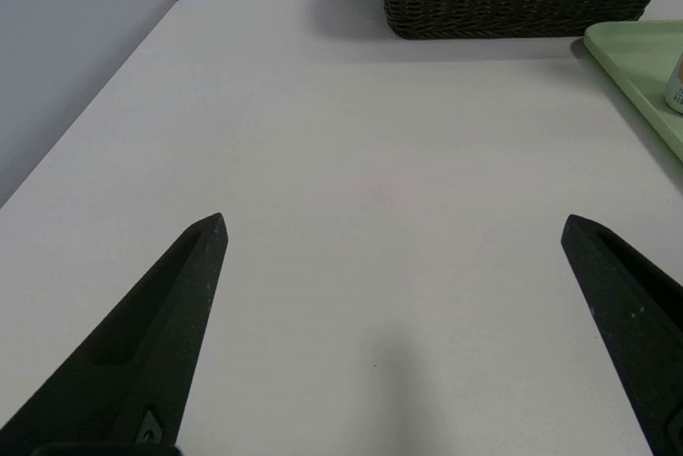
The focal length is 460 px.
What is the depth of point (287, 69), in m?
0.400
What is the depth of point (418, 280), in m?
0.226
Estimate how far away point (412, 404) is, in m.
0.181
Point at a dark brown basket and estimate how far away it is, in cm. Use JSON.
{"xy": [434, 9], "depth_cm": 41.3}
